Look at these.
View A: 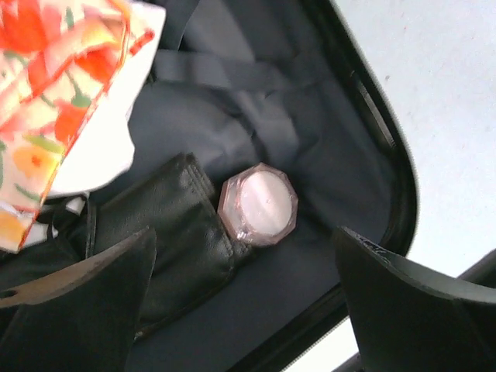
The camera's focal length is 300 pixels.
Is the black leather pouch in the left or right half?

Left

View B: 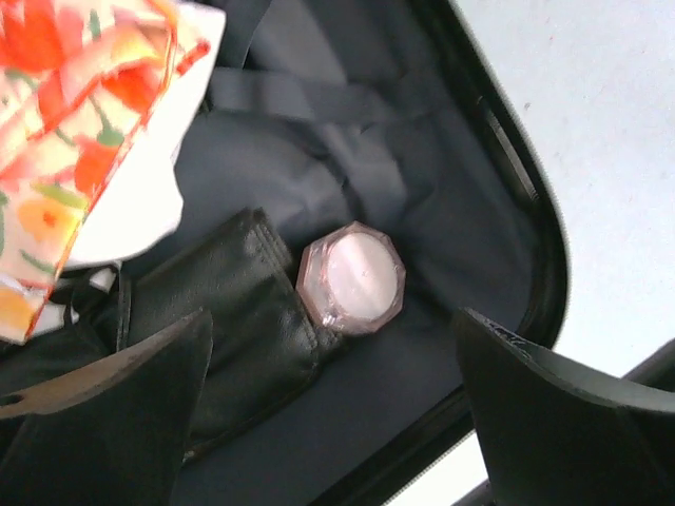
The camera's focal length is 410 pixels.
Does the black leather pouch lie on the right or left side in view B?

Left

